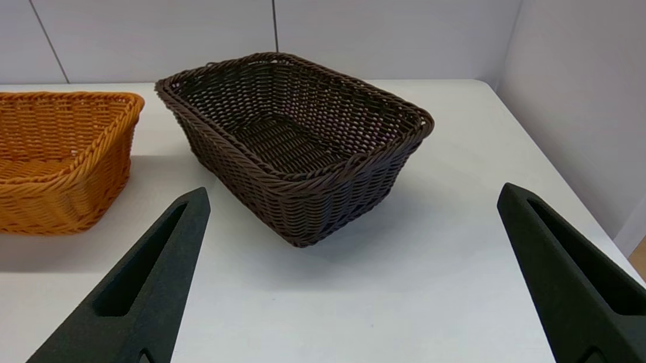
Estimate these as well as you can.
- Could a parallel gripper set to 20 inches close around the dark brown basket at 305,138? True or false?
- True.
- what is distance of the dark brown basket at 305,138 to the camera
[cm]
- Somewhere near 52.4 centimetres.
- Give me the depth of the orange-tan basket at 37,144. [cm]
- I'd say 48.7 centimetres.
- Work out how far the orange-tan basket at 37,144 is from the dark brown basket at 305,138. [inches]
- About 13.8 inches, straight-line.
